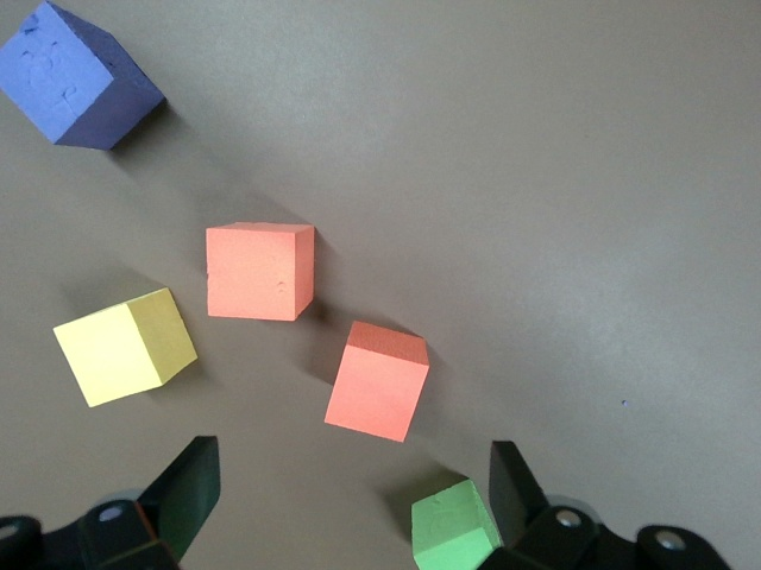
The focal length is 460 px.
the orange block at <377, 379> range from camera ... 32cm
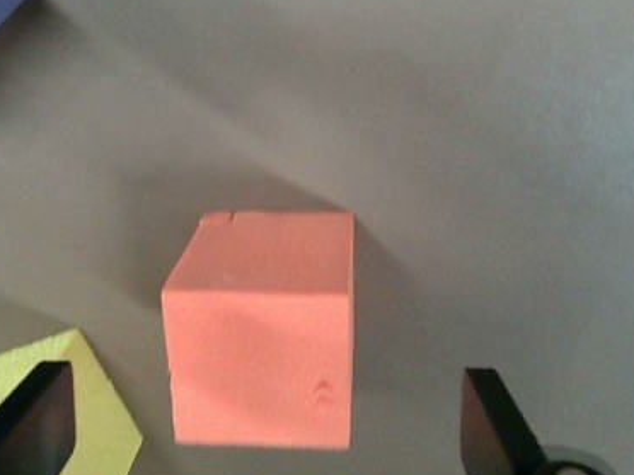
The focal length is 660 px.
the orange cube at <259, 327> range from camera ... 21cm
